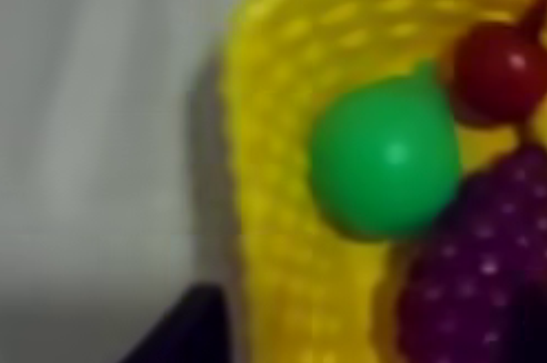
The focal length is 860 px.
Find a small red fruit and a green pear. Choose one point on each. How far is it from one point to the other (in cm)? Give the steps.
Small red fruit: pixel (506, 71), depth ≈ 39.2 cm
Green pear: pixel (382, 160), depth ≈ 36.6 cm
Gap across the image ≈ 7.0 cm
Depth gap = 39.2 - 36.6 = 2.6 cm
Straight-line distance = √(gap across the image² + depth gap²) = √(7.0² + 2.6²) = 7.5 cm
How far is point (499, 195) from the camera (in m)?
0.37
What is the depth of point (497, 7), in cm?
40.2
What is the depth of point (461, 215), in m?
0.37
